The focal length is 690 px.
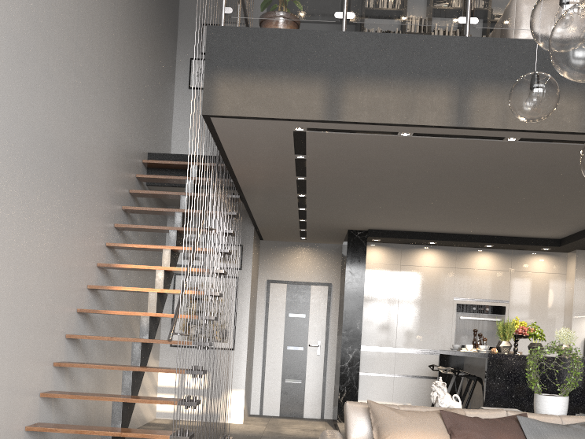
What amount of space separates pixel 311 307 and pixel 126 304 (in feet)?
11.8

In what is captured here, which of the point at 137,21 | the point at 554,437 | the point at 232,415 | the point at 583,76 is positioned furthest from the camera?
the point at 232,415

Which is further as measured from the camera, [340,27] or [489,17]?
[340,27]

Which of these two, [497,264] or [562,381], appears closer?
[562,381]

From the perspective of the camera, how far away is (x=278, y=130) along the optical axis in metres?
5.06

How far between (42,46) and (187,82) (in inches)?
183

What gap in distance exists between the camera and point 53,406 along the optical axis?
206 inches

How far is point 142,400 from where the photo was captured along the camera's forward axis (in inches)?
195

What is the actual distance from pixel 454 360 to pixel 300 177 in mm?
3309

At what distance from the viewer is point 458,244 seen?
9159 millimetres

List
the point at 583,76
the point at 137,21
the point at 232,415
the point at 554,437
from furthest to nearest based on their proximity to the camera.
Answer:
1. the point at 232,415
2. the point at 137,21
3. the point at 554,437
4. the point at 583,76

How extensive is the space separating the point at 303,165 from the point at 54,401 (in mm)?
2829

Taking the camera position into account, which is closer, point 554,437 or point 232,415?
point 554,437

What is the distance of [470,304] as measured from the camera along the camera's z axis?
9.23 meters

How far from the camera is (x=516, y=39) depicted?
4.86 m

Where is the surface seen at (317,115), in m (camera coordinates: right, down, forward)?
(0.16, -0.68, 4.80)

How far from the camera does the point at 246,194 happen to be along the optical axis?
288 inches

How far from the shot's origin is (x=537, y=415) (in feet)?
13.2

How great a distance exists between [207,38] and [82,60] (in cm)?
156

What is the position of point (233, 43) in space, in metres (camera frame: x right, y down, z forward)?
(-0.40, -1.16, 4.90)

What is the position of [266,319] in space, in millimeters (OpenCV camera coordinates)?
(-397, 1491, 10307)

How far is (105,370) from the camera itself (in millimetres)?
6645

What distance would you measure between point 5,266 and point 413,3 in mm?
3237
